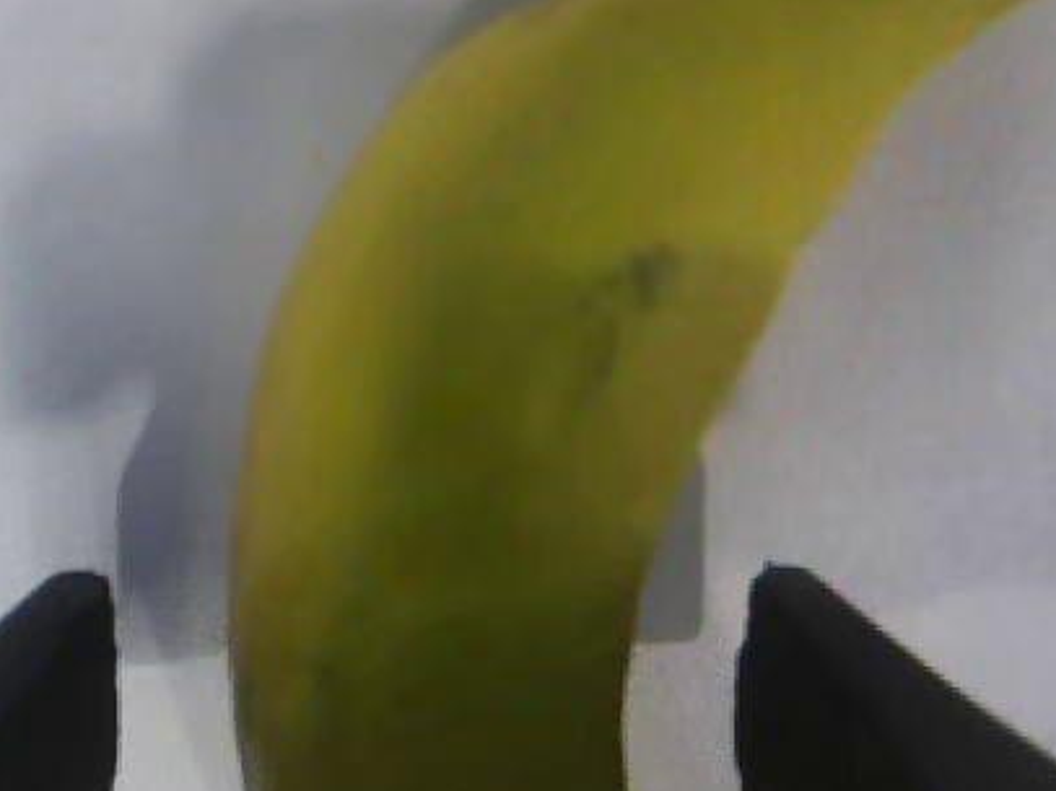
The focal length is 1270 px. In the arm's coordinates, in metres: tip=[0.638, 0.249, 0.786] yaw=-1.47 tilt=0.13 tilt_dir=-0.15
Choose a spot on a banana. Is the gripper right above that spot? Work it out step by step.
Banana: pixel (483, 522)
Where the gripper would land: (428, 663)
Offset right in the image ≈ 0.003 m
Offset up in the image ≈ 0.025 m
Image right, in the arm's axes = (cos(yaw), sin(yaw)) = (cos(-1.47), sin(-1.47)) = (0.101, -0.995)
Image up, in the arm's axes = (-sin(yaw), cos(yaw)) = (0.995, 0.101)
Move = offset right · image right + offset up · image up = 0.003 · (0.101, -0.995) + 0.025 · (0.995, 0.101) = (0.025, 0.000) m
New position = tip + move = (0.638, 0.249) + (0.025, 0.000) = (0.663, 0.249) m
Distance to move = √(0.025² + 0.000²) = 0.025 m
Lined up (within 0.02 m)? 0.025 ≥ 0.02, so no
